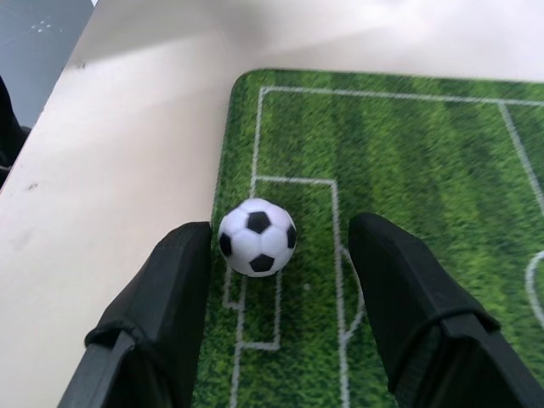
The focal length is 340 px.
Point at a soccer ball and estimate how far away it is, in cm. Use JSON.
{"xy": [257, 236], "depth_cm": 9.4}
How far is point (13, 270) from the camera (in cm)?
11.5
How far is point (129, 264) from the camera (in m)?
0.116
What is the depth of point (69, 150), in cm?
14.2
